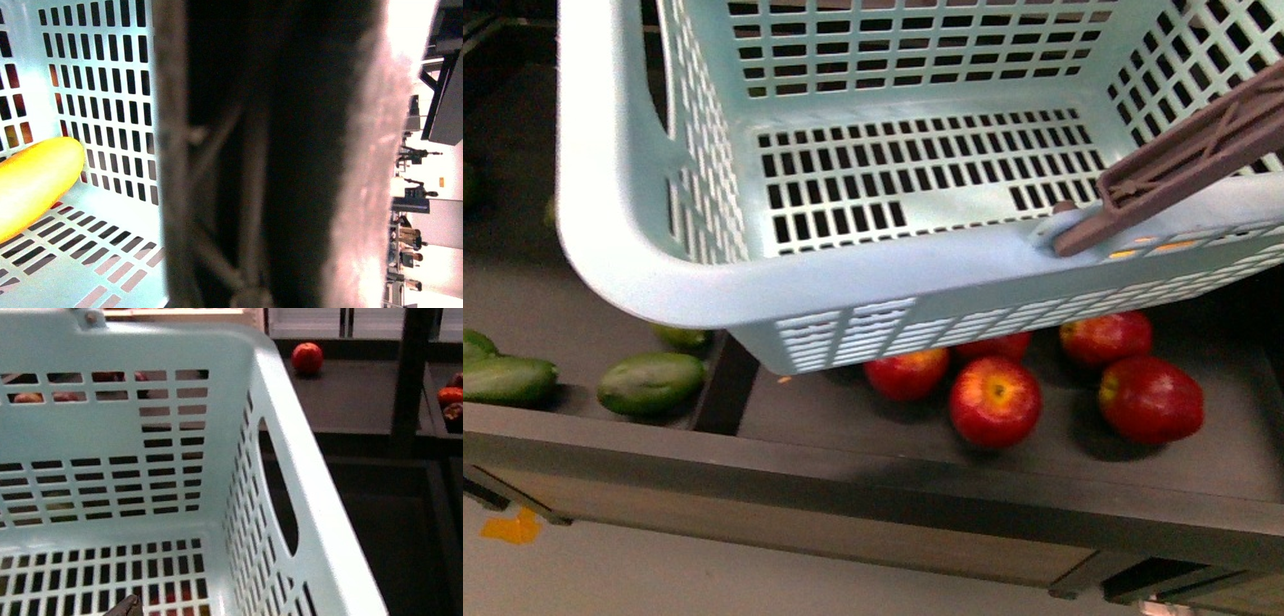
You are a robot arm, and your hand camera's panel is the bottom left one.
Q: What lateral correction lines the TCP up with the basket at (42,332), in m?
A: 0.172 to the left
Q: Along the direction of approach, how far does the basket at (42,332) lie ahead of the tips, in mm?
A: 239
